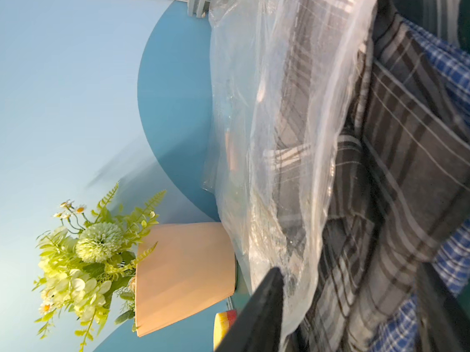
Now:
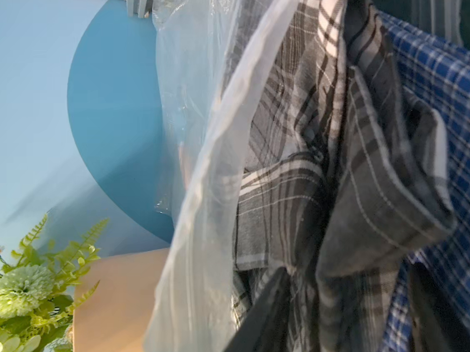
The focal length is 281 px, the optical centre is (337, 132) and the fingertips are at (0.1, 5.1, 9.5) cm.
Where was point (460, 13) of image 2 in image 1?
[457, 20]
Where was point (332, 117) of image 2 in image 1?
[359, 102]
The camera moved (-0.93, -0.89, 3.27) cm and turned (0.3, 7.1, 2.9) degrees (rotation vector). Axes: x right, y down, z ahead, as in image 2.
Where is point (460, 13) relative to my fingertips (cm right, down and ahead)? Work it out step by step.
In image 1: (457, 20)
Lens distortion: small
Corrected for the turn = (457, 20) rotated by (-0.3, -7.1, -2.9) degrees = (412, 22)
Disparity in x = 412 − 460 = -48 px
Pixels from centre = 412 − 337 = 75 px
Depth = (focal length × move right − pixels from centre × move ahead) ÷ disparity = (281 × (-0.93) − 75 × 3.27) ÷ (-48) = (-261.33 − 245.25) ÷ (-48) = -506.58 ÷ (-48) = 10.6 cm
Right of the camera ≈ 4.6 cm
Down from the camera ≈ -4.2 cm
Offset = (right, down, depth) − fingertips = (4.6, -4.2, 10.6) − (0.1, 5.1, 9.5) = (4.5, -9.3, 1.1) cm
Between the fingers? no
